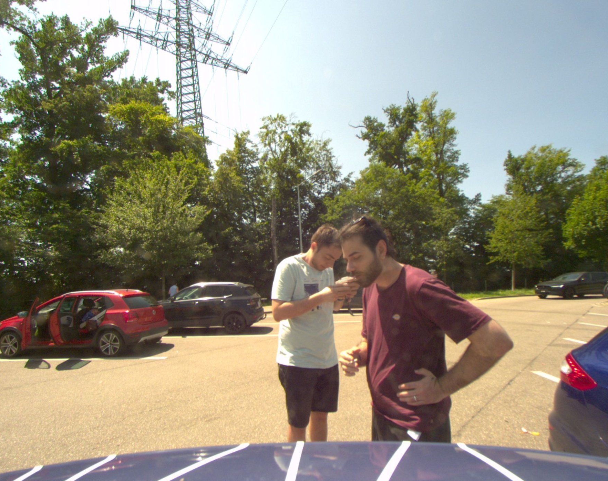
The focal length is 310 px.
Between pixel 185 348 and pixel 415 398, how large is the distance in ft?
26.4

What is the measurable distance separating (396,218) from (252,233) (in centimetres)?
1582

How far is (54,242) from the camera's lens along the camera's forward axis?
1985 cm

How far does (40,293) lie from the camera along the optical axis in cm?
1869

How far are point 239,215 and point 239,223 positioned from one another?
0.86m

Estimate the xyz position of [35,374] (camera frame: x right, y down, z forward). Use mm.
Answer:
(-5364, 2668, 5922)

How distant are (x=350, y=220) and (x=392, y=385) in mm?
27527

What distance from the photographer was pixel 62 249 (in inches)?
804

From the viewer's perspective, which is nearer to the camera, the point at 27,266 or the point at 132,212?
the point at 132,212

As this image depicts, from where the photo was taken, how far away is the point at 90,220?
71.4 feet

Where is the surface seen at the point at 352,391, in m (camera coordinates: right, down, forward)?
(0.18, 0.56, 1.10)

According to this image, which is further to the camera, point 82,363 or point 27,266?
point 27,266

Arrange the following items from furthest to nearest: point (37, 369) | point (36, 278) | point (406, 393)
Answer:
point (36, 278), point (37, 369), point (406, 393)

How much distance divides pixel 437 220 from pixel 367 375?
29.5 meters

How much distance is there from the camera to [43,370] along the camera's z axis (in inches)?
243

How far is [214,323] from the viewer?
30.6 feet

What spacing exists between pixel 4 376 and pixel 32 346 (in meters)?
0.73

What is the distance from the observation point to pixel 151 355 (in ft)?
23.8

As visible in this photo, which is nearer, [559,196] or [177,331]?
[177,331]

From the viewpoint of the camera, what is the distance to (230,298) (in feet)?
30.9

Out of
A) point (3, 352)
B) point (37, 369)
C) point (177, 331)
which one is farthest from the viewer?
point (177, 331)

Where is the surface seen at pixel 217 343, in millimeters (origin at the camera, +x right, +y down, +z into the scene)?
(-2395, 2883, 8413)

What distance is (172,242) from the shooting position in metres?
16.3
